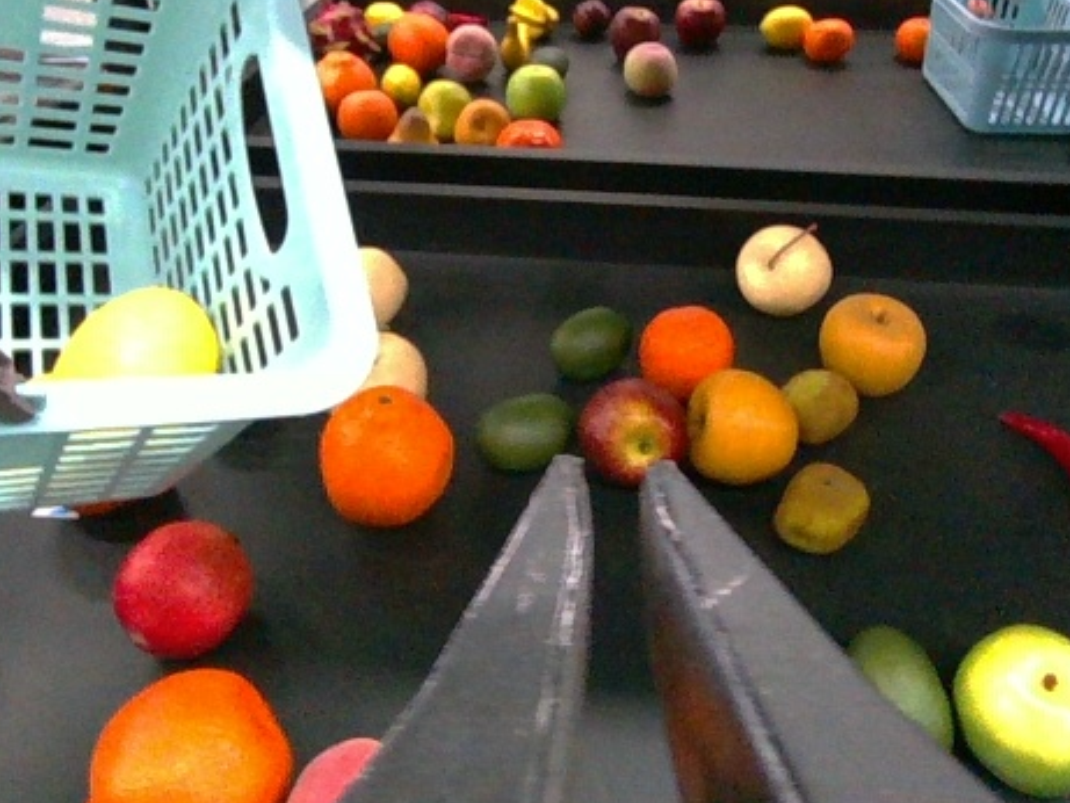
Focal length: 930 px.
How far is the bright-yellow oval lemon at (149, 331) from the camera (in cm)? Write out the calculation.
Physical size ≈ 6.5 cm
Endpoints: (70, 336), (214, 328)
Apparent size = √((214 - 70)² + (336 - 328)²) = 144 px
Depth = focal length × physical size / apparent size = 930 × 6.5 / 144 = 42.0 cm
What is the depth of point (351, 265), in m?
0.367
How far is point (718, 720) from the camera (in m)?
0.073
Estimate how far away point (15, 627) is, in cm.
59.7
